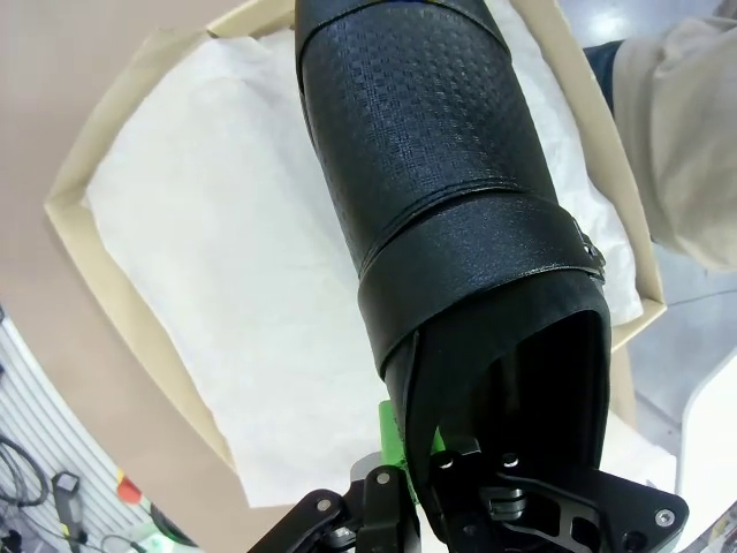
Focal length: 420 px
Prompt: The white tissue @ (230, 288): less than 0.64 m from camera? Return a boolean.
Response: true

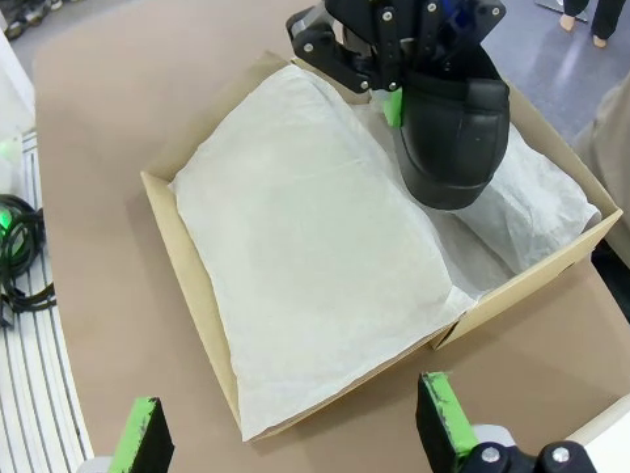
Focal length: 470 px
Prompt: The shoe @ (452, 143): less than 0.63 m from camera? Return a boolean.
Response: true

